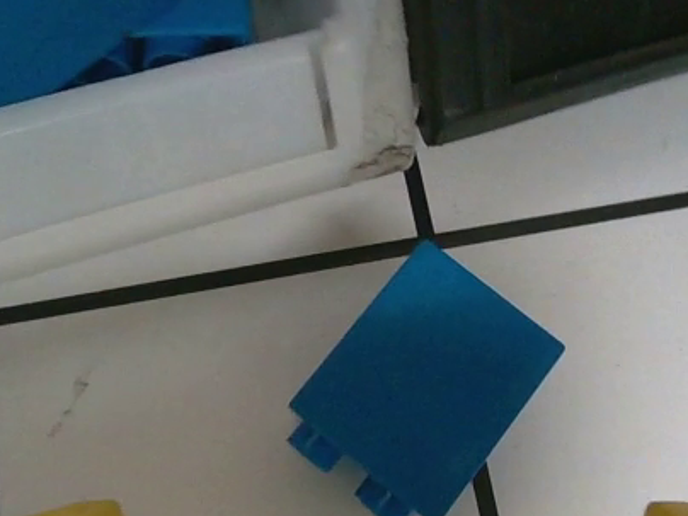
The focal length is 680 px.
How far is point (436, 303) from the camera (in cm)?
11.8
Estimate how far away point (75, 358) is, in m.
0.143
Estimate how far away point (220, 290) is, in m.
0.148
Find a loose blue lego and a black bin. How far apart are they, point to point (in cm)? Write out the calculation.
Loose blue lego: at (424, 382), depth ~ 11.5 cm
Black bin: at (596, 31), depth ~ 12.0 cm
Offset in the image plane ~ 7.0 cm
Depth offset = 12.0 - 11.5 = 0.5 cm
Straight-line distance = sqrt(offset in the image plane**2 + depth offset**2) = sqrt(7.0**2 + 0.5**2) = 7.0 cm
